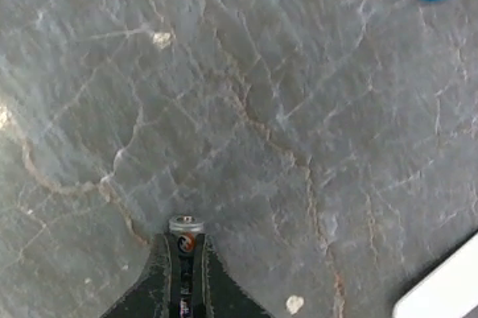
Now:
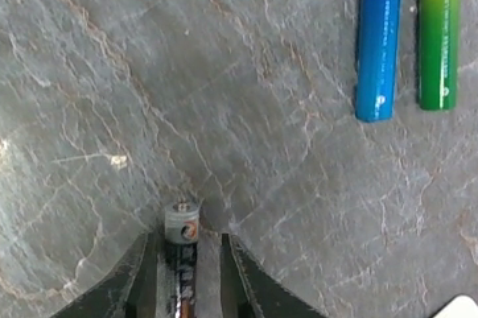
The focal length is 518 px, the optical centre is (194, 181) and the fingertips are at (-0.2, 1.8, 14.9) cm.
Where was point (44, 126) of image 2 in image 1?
out of view
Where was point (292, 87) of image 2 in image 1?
out of view
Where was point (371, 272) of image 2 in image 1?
[421, 176]
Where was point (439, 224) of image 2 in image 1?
out of view
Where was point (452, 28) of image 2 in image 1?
out of view
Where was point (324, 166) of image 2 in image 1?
[378, 55]
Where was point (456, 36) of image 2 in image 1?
out of view
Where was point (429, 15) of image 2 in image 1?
out of view
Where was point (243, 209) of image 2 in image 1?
[292, 99]
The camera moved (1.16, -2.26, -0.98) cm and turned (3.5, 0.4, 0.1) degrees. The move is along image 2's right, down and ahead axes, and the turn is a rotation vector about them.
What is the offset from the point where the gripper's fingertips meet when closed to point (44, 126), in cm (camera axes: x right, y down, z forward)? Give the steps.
Same point in image 1: out of view, so can't triangulate
Depth ~ 13.6 cm
Right of the camera = (x - centre x) * depth / focal length = (44 - 194) * 13.6 / 518 = -3.9 cm
Down from the camera = (y - centre y) * depth / focal length = (126 - 181) * 13.6 / 518 = -1.4 cm
Offset = (right, down, depth) - fingertips = (-3.9, -1.4, 13.6) - (-0.2, 1.8, 14.9) = (-3.7, -3.2, -1.3) cm
If I closed now, would that point be between the fingertips? no
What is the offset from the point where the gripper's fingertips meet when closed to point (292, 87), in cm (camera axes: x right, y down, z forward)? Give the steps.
Same point in image 1: out of view, so can't triangulate
Depth ~ 14.9 cm
Right of the camera = (x - centre x) * depth / focal length = (292 - 194) * 14.9 / 518 = 2.8 cm
Down from the camera = (y - centre y) * depth / focal length = (87 - 181) * 14.9 / 518 = -2.7 cm
Offset = (right, down, depth) - fingertips = (2.8, -2.7, 14.9) - (-0.2, 1.8, 14.9) = (3.0, -4.5, 0.0) cm
If I closed now, would that point be between the fingertips? no
